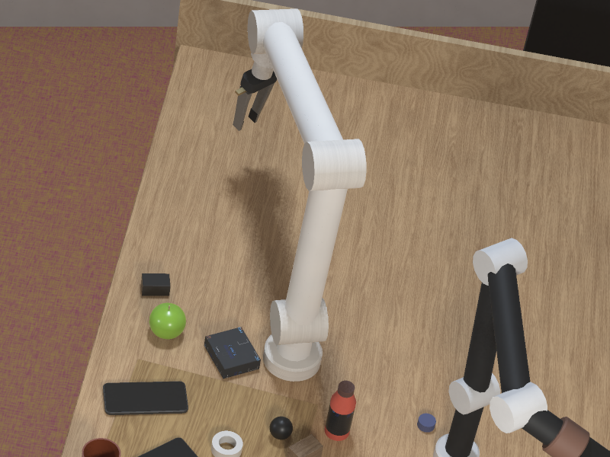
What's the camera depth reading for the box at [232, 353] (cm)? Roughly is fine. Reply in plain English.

The distance between the lens and the box at [232, 353] is 370 centimeters.

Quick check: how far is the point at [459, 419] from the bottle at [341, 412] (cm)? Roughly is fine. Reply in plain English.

The distance separating the point at [459, 419] and the bottle at [341, 412] is roughly 22 centimeters.

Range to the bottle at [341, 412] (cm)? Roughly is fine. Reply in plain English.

The bottle at [341, 412] has a depth from the camera of 356 centimeters.

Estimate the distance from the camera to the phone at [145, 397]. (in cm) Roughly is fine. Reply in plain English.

The picture puts the phone at [145, 397] at a depth of 362 centimeters.

